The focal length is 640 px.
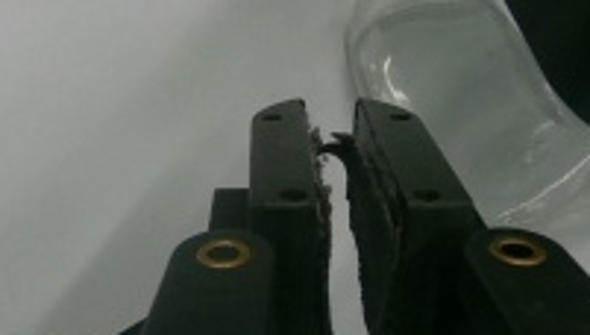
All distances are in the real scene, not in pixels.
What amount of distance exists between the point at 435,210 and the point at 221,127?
0.08 meters

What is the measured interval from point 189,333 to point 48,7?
0.12 meters

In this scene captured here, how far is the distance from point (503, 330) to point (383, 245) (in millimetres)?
25

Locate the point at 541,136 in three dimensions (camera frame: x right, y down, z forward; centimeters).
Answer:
(6.4, -0.8, 16.5)

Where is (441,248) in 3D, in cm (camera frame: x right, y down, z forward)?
(1.8, 1.0, 8.0)

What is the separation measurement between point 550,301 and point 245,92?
0.343 ft

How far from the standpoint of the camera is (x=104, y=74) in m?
0.15

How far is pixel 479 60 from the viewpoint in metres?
0.17

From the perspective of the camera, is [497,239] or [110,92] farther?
[110,92]

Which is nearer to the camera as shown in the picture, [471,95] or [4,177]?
[4,177]

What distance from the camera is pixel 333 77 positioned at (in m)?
0.16

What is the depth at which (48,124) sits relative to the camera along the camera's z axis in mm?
145

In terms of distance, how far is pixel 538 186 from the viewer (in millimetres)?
160

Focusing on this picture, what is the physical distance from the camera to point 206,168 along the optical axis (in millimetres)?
148

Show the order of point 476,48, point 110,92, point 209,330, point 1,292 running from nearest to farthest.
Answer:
point 209,330, point 1,292, point 110,92, point 476,48

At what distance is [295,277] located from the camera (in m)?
0.08

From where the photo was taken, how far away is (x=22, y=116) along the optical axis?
0.14 metres

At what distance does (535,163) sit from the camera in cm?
16.2

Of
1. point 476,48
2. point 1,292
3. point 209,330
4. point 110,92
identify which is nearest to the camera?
point 209,330

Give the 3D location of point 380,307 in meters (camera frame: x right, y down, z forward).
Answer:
(0.011, 0.018, 0.084)

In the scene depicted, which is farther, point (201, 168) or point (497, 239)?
point (201, 168)

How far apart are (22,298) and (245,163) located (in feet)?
0.18
